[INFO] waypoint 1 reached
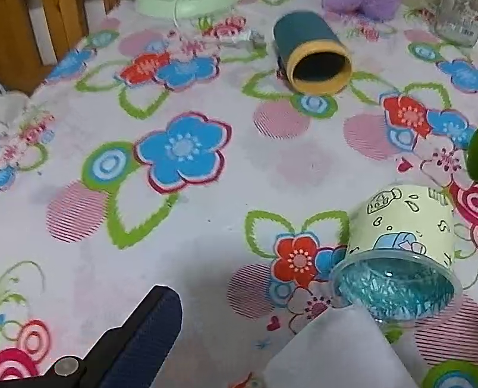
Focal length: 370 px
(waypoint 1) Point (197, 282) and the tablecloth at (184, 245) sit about 3.0 cm from each other.
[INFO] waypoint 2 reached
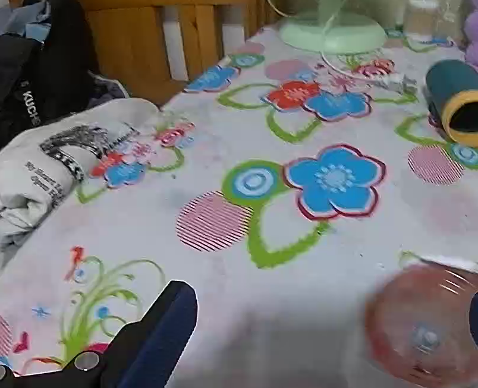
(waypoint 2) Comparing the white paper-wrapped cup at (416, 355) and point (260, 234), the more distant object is point (260, 234).
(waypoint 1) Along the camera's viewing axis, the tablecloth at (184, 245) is 25.6 cm out.
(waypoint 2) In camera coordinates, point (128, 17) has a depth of 78.8 cm.
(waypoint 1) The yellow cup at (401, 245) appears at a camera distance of 17.0 cm.
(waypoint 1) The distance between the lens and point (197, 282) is 23.8 cm.
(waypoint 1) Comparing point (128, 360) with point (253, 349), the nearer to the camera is point (128, 360).
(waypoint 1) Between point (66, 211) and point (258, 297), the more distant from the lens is point (66, 211).
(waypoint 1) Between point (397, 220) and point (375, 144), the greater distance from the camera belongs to point (375, 144).
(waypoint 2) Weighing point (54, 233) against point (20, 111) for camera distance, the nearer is point (54, 233).
